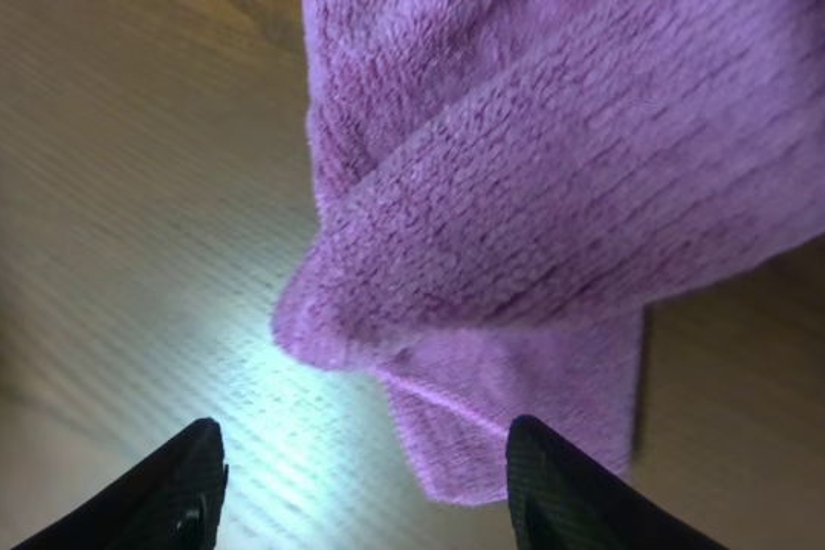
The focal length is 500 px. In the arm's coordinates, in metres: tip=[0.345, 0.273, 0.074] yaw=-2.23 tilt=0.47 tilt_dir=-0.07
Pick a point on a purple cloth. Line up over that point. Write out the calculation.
Purple cloth: pixel (582, 152)
Spot straight below the gripper: (421, 366)
Error right in the image: about 0.043 m
Error up in the image: about 0.061 m
Image right, in the arm's axes = (cos(yaw), sin(yaw)) = (cos(-2.23), sin(-2.23)) = (-0.612, -0.790)
Image up, in the arm's axes = (-sin(yaw), cos(yaw)) = (0.790, -0.612)
Move = error right * image right + error up * image up = 0.043 * (-0.612, -0.790) + 0.061 * (0.790, -0.612) = (0.022, -0.071) m
Target = tip + move = (0.345, 0.273) + (0.022, -0.071) = (0.367, 0.202) m
Length of the move = sqrt(0.022^2 + (-0.071)^2) = 0.074 m
Already lined up (within 0.02 m)? 0.074 >= 0.02, so no
